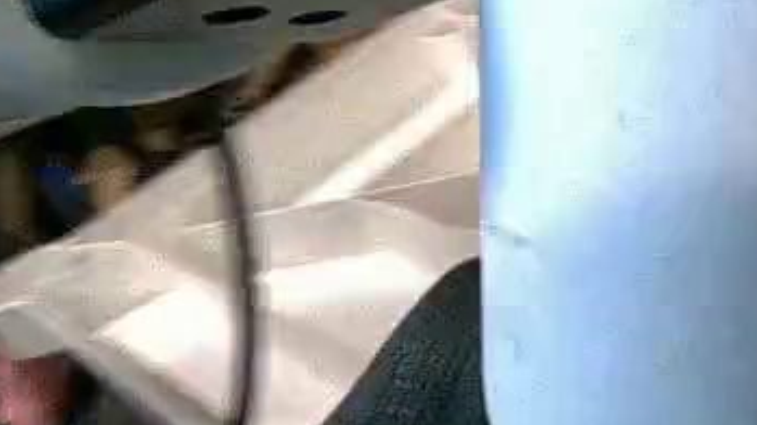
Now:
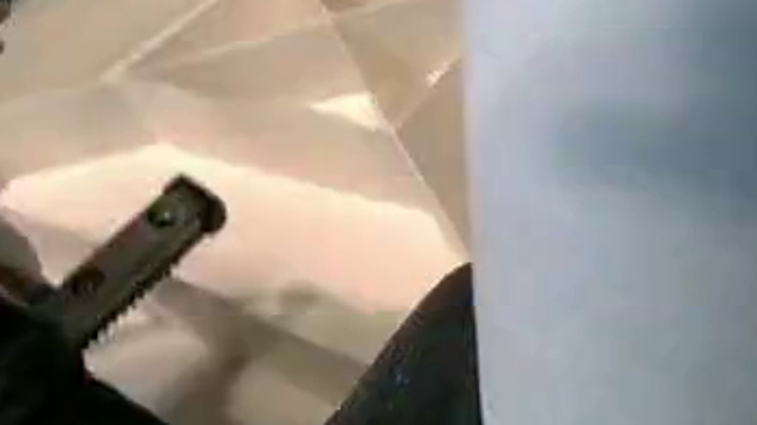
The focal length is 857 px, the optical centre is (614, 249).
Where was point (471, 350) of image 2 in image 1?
on the gripper
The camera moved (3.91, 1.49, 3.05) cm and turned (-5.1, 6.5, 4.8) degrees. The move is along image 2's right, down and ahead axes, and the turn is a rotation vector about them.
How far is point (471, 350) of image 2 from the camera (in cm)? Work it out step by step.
Match in image 1: it moves with the camera, so can't triangulate
Depth by eye ≈ 7.8 cm
